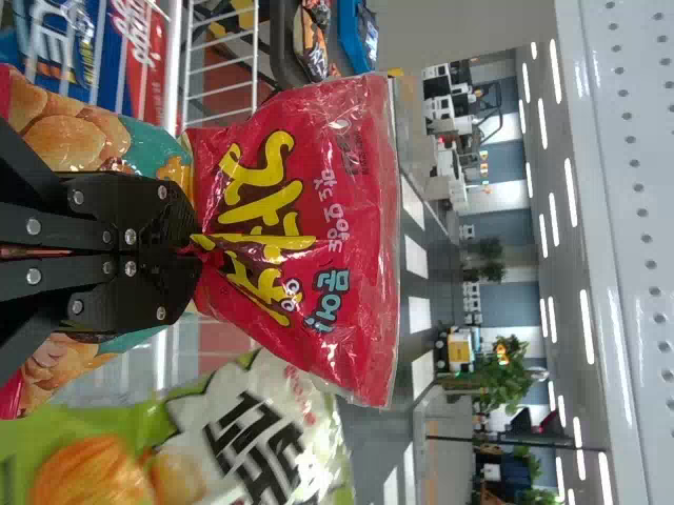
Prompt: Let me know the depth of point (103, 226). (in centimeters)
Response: About 12.4 cm.

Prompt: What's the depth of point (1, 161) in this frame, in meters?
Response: 0.099 m, roughly.

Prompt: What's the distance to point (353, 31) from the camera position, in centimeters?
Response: About 146.5 cm.

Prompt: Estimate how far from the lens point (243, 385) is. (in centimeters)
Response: Estimated at 29.7 cm.

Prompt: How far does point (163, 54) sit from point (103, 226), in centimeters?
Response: About 35.7 cm.

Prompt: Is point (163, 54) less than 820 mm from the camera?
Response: yes

